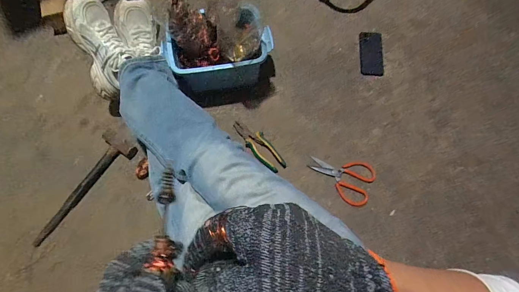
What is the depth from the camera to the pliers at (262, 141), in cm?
81.7
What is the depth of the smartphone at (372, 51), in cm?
87.0
